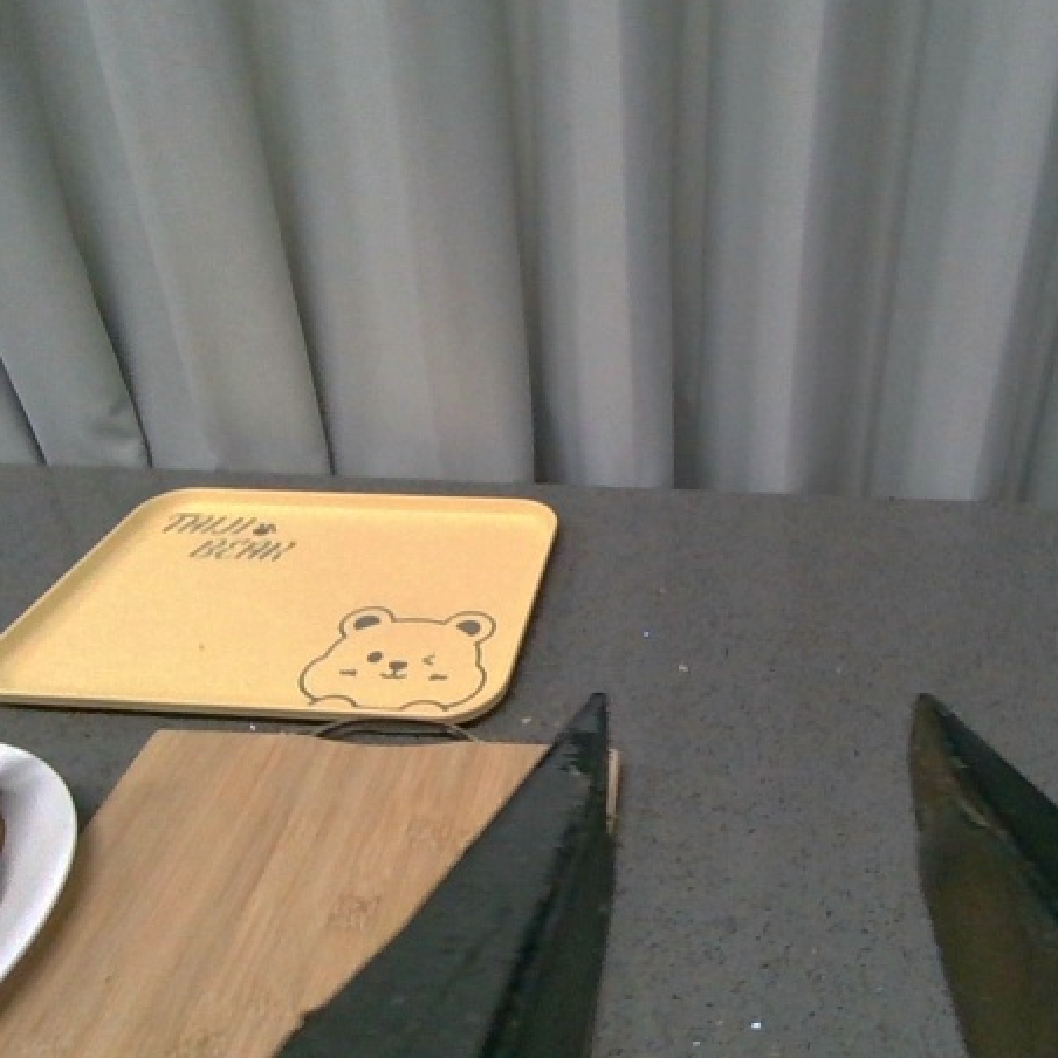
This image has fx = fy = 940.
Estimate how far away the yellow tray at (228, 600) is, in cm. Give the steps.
Real size ~ 31.4 cm
Edge pixels: (45, 595), (530, 612)
Size in the image = sqrt((530 - 45)**2 + (612 - 595)**2) = 485 px
Depth = focal length * real size / size in the image = 940 * 31.4 / 485 = 60.9 cm
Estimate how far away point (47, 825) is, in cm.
41.6
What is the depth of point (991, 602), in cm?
60.5
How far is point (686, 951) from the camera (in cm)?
38.9
